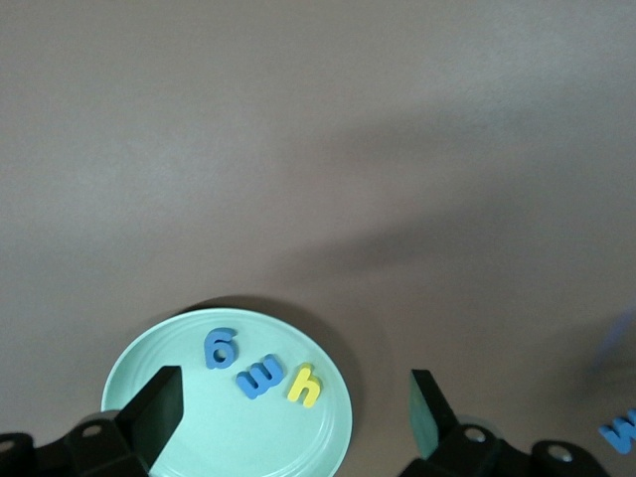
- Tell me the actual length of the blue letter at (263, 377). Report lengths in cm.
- Estimated 3.9cm.
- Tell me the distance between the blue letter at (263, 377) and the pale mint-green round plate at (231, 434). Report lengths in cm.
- roughly 6.9cm
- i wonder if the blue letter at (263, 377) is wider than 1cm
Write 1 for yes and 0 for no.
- 1
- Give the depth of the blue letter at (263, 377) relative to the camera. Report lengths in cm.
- The camera is 31.7cm from the blue letter at (263, 377).
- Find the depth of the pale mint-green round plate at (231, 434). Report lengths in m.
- Roughly 0.336m.
